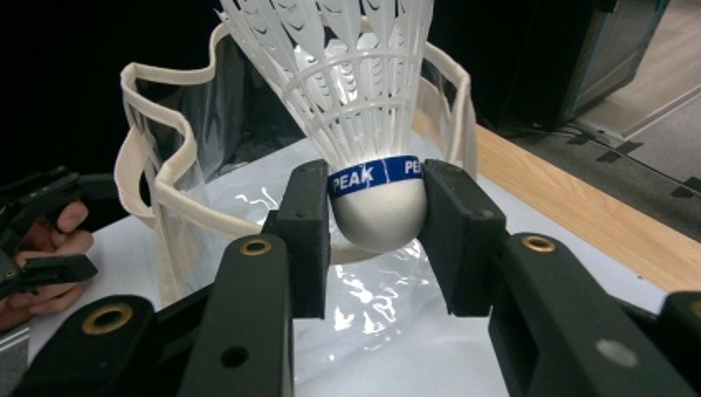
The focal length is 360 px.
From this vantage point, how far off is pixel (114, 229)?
Close to 17.2 in.
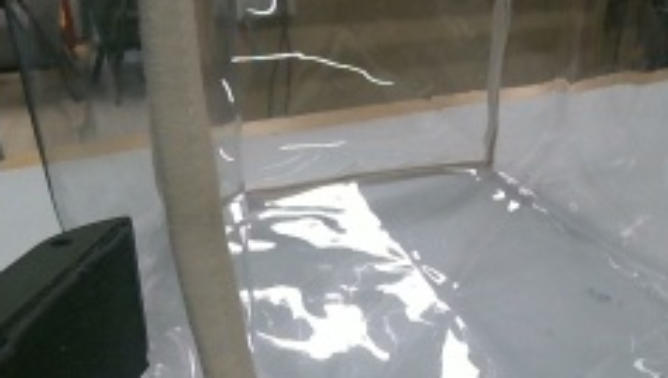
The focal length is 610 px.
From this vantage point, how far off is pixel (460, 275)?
Close to 11.1 in.
